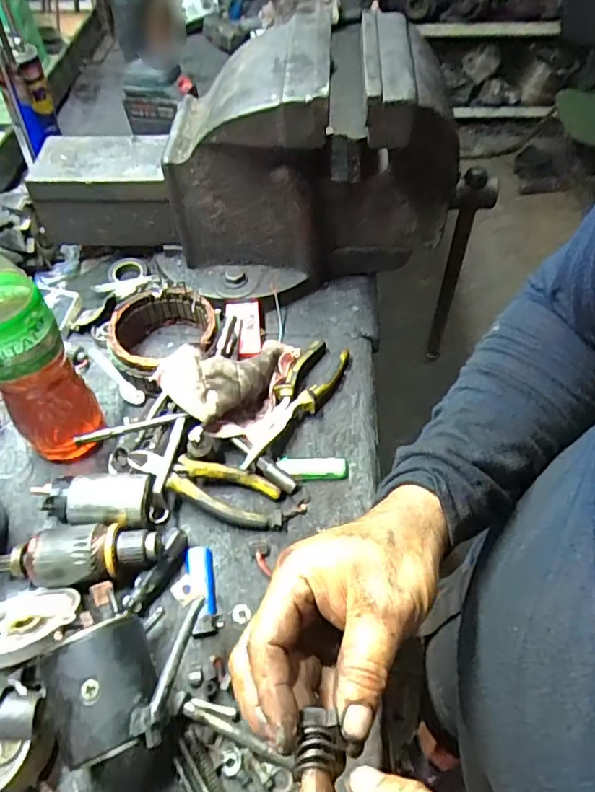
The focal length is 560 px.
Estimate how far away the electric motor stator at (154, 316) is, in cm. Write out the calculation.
Edges: (110, 350), (211, 304)
True size parallel to the image plane ≈ 13.6 cm
Size in pixels = √((211 − 110)² + (350 − 304)²) = 111 px
Depth = focal length × true size / size in pixels = 560 × 13.6 / 111 = 68.6 cm
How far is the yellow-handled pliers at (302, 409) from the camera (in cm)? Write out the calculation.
Edges: (347, 349), (241, 468)
True size parallel to the image plane ≈ 18.2 cm
Size in pixels = √((347 − 241)² + (468 − 349)²) = 159 px
Depth = focal length × true size / size in pixels = 560 × 18.2 / 159 = 64.1 cm
